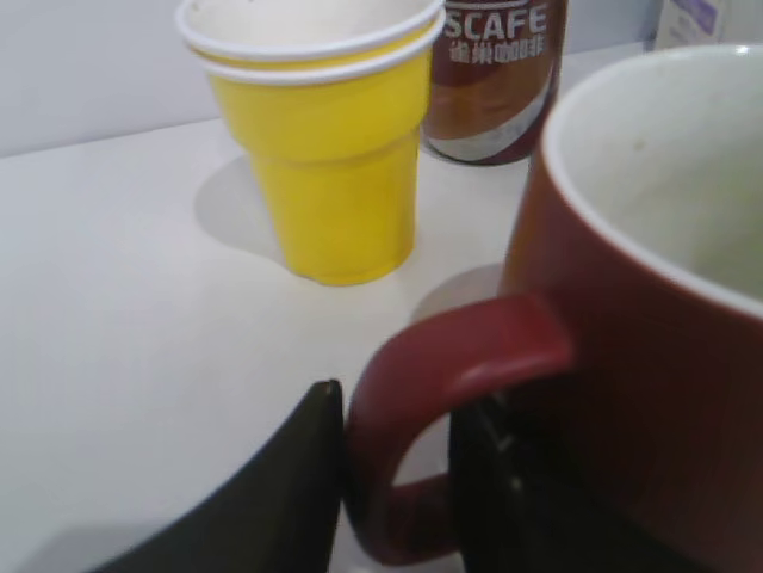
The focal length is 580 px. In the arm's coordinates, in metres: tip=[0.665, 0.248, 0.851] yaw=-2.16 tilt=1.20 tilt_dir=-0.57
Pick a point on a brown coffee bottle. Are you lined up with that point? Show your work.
Brown coffee bottle: pixel (495, 78)
Spot straight below the gripper: (400, 505)
Offset right in the image ≈ 0.038 m
Offset up in the image ≈ 0.141 m
Image right, in the arm's axes = (cos(yaw), sin(yaw)) = (cos(-2.16), sin(-2.16)) = (-0.556, -0.831)
Image up, in the arm's axes = (-sin(yaw), cos(yaw)) = (0.831, -0.556)
Move = offset right × image right + offset up × image up = 0.038 × (-0.556, -0.831) + 0.141 × (0.831, -0.556) = (0.096, -0.110) m
Goal = tip + move = (0.665, 0.248) + (0.096, -0.110) = (0.761, 0.138) m
Length of the move = √(0.096² + (-0.110)²) = 0.146 m
Lined up (within 0.02 m)? 0.146 ≥ 0.02, so no
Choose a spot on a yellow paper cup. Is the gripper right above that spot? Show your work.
Yellow paper cup: pixel (316, 143)
Spot straight below the gripper: (400, 505)
Offset right in the image ≈ -0.018 m
Offset up in the image ≈ 0.068 m
Image right, in the arm's axes = (cos(yaw), sin(yaw)) = (cos(-2.16), sin(-2.16)) = (-0.556, -0.831)
Image up, in the arm's axes = (-sin(yaw), cos(yaw)) = (0.831, -0.556)
Move = offset right × image right + offset up × image up = -0.018 × (-0.556, -0.831) + 0.068 × (0.831, -0.556) = (0.067, -0.023) m
Goal = tip + move = (0.665, 0.248) + (0.067, -0.023) = (0.732, 0.225) m
Length of the move = √(0.067² + (-0.023)²) = 0.071 m
Lined up (within 0.02 m)? 0.071 ≥ 0.02, so no
